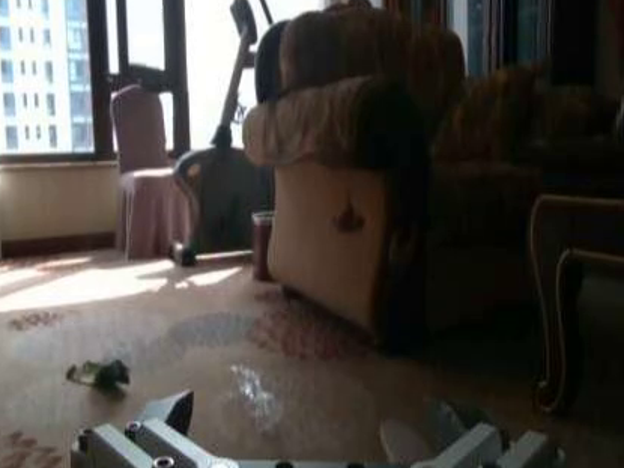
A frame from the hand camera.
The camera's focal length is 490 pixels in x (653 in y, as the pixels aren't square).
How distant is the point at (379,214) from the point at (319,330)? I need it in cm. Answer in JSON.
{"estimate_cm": 43.7}
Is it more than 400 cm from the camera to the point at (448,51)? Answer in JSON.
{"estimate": false}
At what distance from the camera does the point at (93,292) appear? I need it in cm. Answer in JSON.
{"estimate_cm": 231.2}
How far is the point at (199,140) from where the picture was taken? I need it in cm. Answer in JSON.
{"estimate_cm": 388.9}
